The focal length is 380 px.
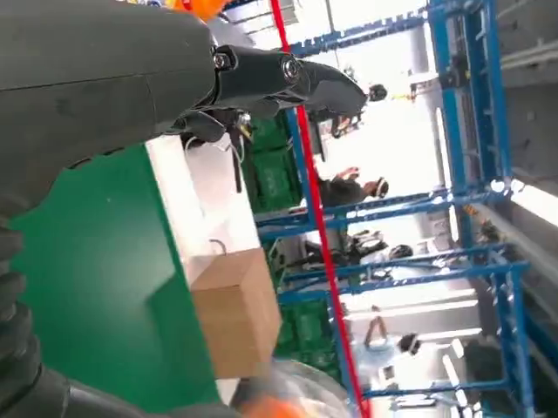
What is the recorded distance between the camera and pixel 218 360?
777 mm

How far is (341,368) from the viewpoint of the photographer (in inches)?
113.91

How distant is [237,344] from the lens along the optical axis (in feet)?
2.506

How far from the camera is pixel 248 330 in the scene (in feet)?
2.471

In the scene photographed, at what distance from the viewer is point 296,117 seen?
2335 mm
